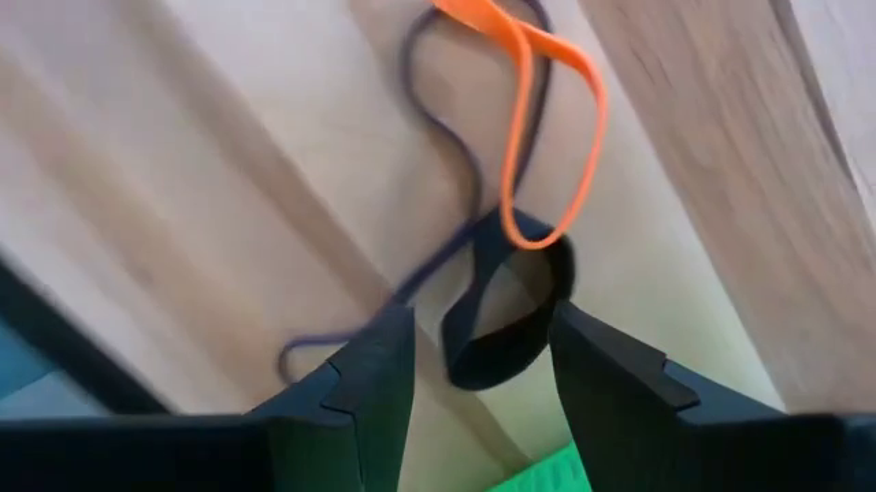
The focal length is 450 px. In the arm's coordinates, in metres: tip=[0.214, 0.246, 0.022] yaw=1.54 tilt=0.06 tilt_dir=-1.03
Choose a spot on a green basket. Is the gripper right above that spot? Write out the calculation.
Green basket: at (561, 470)
Going straight down, the gripper lands at: (486, 269)
Gap right in the image ≈ 0.028 m
Gap up in the image ≈ -0.069 m
Image right, in the arm's axes = (cos(yaw), sin(yaw)) = (cos(1.54), sin(1.54)) = (0.031, 1.000)
Image up, in the arm's axes = (-sin(yaw), cos(yaw)) = (-1.000, 0.031)
Move = gap right × image right + gap up × image up = 0.028 × (0.031, 1.000) + (-0.069) × (-1.000, 0.031) = (0.070, 0.026) m
Goal = tip + move = (0.214, 0.246) + (0.070, 0.026) = (0.284, 0.272) m
Length of the move = √(0.070² + 0.026²) = 0.075 m
Lined up (within 0.02 m)? 0.075 ≥ 0.02, so no
